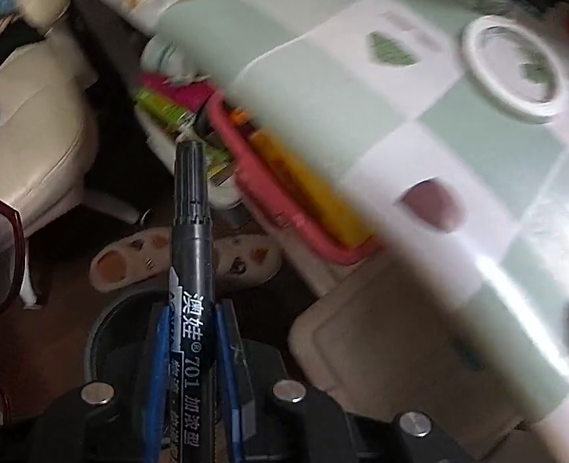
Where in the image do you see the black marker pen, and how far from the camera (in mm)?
(190, 256), 115 millimetres
